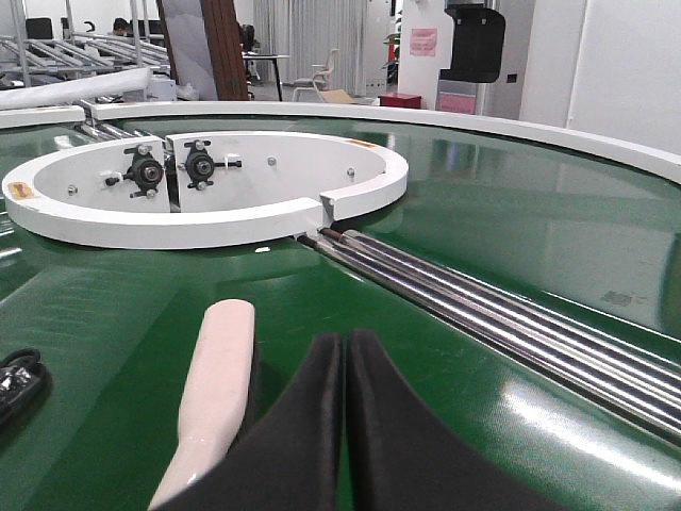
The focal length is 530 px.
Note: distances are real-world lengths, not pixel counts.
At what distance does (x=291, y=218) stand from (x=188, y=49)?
5.726 feet

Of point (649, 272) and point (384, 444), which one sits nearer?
point (384, 444)

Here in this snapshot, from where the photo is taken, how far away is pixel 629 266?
0.617 metres

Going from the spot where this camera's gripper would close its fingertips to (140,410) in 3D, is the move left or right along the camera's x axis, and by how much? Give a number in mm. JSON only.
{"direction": "left", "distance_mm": 141}

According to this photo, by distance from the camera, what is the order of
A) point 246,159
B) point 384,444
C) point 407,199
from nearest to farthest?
1. point 384,444
2. point 407,199
3. point 246,159

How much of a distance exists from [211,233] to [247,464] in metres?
0.571

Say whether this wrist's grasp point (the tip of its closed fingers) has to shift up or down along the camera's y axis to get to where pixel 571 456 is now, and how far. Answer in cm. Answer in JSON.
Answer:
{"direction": "down", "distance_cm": 10.8}

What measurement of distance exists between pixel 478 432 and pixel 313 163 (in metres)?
0.842

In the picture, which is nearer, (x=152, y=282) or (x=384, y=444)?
(x=384, y=444)

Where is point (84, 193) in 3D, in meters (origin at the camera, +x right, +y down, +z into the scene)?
(-0.455, -0.078, 0.930)

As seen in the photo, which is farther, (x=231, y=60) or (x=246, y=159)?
(x=231, y=60)

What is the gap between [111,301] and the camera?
0.511 m

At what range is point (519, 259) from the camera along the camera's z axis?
635 millimetres

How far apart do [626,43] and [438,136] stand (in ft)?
7.666

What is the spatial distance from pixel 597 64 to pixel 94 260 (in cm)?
335.9

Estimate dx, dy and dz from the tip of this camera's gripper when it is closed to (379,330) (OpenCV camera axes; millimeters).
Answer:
(33, 54, 352)

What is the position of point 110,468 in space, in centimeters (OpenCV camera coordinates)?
(-14.1, 14.0, 32.0)

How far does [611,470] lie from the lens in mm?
324

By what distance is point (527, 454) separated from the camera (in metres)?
0.336

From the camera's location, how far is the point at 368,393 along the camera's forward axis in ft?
0.289

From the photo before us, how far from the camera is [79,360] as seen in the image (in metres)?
0.424

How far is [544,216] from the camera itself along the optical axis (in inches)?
31.04

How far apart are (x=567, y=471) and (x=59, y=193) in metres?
0.828

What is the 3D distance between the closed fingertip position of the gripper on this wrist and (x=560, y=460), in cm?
27.3

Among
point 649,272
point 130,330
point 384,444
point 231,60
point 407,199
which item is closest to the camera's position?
point 384,444

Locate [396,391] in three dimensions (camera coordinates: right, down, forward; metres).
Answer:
(0.009, 0.026, 0.090)

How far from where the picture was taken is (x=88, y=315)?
0.488 meters
